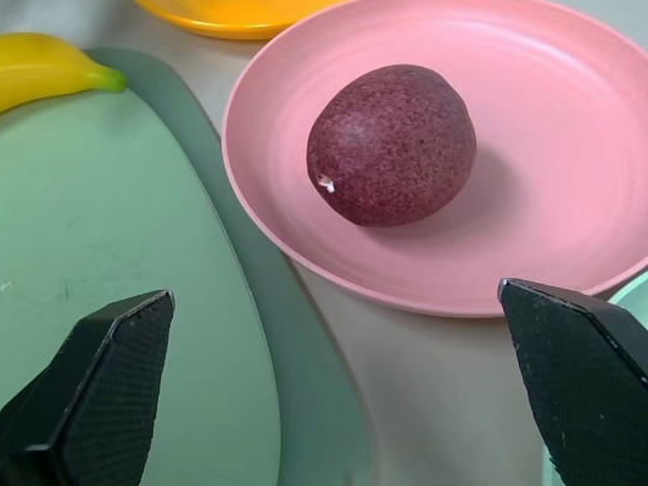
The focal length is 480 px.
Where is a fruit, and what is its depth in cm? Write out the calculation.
Pixel: (392, 140)
Edge pixels: (333, 207), (452, 88)
Apparent size = √((452 − 333)² + (207 − 88)²) = 168 px
True size ≈ 6.1 cm
Depth = focal length × true size ÷ apparent size = 480 × 6.1 ÷ 168 = 17.4 cm
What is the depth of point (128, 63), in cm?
28.7
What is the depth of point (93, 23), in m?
0.317
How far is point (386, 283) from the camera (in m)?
0.178
